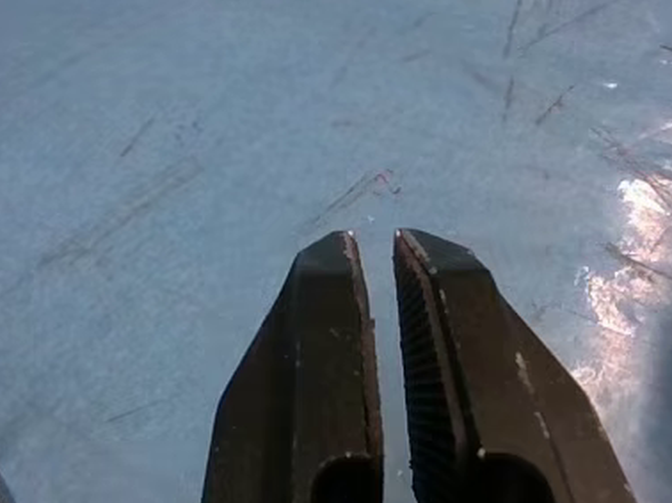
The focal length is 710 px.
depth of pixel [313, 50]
212 millimetres.
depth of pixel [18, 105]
195 millimetres.
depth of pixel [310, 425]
65 millimetres.
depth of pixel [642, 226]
161 millimetres.
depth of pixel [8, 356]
139 millimetres.
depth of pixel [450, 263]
89 millimetres.
